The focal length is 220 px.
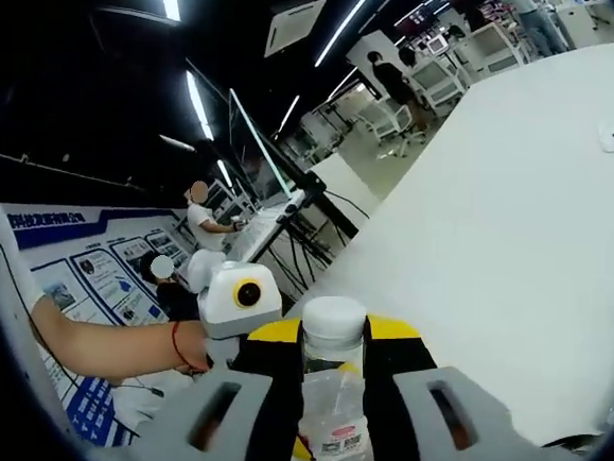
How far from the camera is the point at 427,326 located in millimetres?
191

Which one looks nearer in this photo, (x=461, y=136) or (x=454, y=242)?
(x=454, y=242)

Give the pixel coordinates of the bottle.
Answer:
(334,421)

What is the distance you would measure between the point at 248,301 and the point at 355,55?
6150 millimetres

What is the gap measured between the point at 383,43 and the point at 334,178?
4.907 m

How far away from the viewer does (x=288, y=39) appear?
2.499m

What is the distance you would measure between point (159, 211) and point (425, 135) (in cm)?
541.5

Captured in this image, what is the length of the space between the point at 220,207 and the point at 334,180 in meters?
3.387

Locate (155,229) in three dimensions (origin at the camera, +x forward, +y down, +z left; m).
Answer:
(3.618, 0.040, 2.962)

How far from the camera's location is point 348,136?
5023 mm

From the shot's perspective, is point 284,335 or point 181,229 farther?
point 181,229

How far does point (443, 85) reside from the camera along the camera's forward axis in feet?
5.847

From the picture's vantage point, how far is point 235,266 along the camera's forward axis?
7.38 inches

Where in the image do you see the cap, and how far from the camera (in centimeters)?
(333, 318), 10.5 centimeters

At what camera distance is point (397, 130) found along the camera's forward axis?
2569 millimetres

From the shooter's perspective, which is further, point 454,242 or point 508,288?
point 454,242

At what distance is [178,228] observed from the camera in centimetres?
458.3

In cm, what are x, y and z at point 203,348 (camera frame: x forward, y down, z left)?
(19.8, 12.8, 11.4)

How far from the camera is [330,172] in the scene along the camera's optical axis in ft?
6.152
